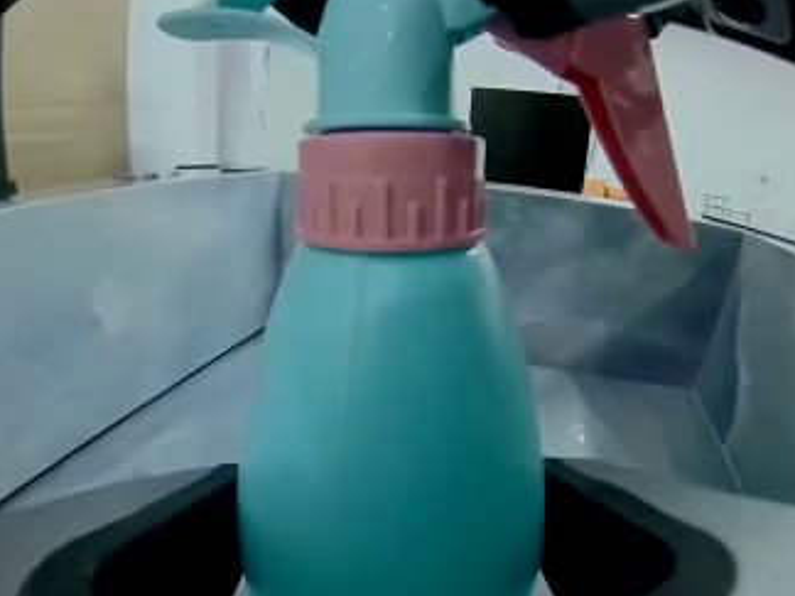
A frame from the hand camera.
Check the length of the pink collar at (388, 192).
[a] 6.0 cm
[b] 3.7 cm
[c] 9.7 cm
b

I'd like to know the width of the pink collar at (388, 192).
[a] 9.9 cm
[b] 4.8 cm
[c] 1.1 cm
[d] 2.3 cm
d

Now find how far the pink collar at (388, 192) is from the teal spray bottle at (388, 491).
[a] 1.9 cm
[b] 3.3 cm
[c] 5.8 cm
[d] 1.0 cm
c

